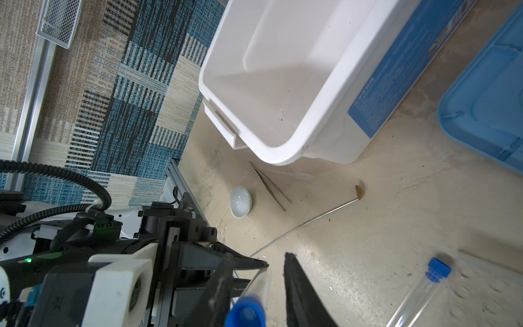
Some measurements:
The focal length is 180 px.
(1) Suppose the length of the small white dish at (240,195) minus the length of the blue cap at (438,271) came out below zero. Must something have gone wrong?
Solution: Yes
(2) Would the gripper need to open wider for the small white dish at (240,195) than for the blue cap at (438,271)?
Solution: Yes
